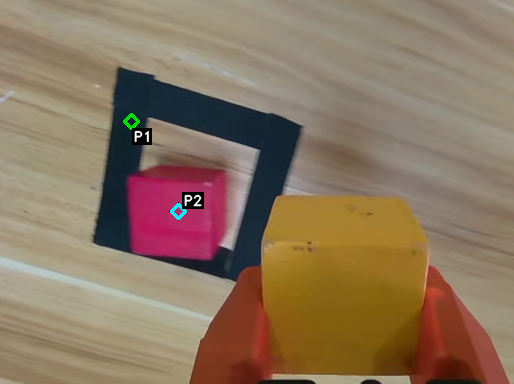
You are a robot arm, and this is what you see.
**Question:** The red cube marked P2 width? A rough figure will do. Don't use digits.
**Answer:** five centimetres

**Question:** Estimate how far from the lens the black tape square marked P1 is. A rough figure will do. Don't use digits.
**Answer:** twenty-five centimetres

